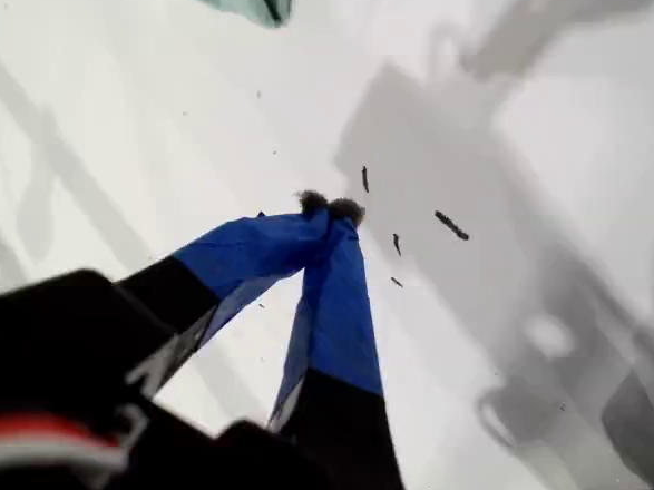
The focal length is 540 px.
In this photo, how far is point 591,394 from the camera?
7.78 inches

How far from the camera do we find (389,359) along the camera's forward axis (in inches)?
9.76

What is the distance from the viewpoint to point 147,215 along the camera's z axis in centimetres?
32.7

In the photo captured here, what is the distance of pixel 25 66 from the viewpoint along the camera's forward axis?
355 mm

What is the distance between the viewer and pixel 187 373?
13.74 inches

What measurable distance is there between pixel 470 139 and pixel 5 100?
341 mm

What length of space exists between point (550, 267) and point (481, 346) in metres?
0.044

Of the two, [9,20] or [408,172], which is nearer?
[408,172]

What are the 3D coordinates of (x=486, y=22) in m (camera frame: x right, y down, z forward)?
(0.053, -0.074, 0.185)

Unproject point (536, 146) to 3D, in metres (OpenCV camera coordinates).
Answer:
(0.070, -0.033, 0.186)

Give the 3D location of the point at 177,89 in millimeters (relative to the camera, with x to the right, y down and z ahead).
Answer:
(-77, -80, 280)

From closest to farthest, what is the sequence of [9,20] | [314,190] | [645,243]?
1. [645,243]
2. [314,190]
3. [9,20]

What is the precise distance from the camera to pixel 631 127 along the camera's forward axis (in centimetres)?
16.9

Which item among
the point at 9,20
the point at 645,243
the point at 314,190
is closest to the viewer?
the point at 645,243

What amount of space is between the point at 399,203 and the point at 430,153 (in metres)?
0.025

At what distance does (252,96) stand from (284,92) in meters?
0.019

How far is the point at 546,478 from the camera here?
21.7cm

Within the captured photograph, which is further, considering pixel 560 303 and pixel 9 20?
pixel 9 20

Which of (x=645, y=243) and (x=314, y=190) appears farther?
(x=314, y=190)

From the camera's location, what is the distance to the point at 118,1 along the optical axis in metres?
0.284

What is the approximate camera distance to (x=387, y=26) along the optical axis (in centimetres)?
20.5

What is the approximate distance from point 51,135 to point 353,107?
0.239 meters

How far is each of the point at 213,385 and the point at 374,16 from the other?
23.4 centimetres
